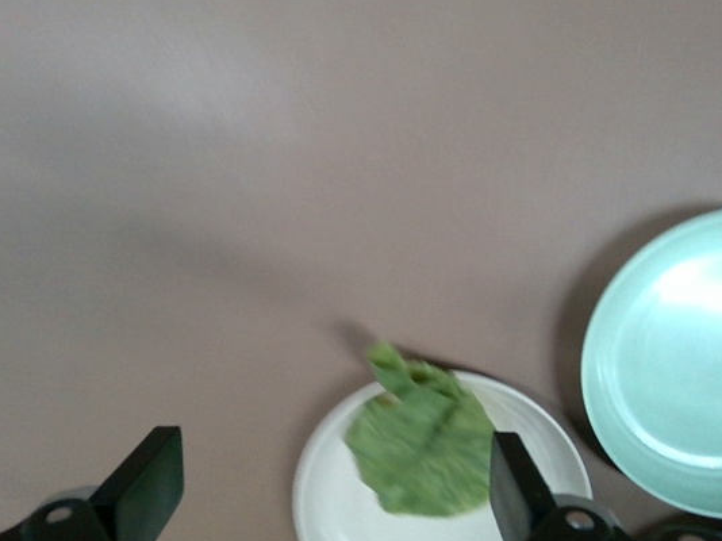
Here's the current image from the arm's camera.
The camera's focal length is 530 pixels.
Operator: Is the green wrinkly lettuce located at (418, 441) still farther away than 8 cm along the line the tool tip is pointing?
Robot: yes
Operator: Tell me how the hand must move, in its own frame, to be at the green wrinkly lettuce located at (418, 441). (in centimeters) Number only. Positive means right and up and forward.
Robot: (4.1, -7.3, 17.4)
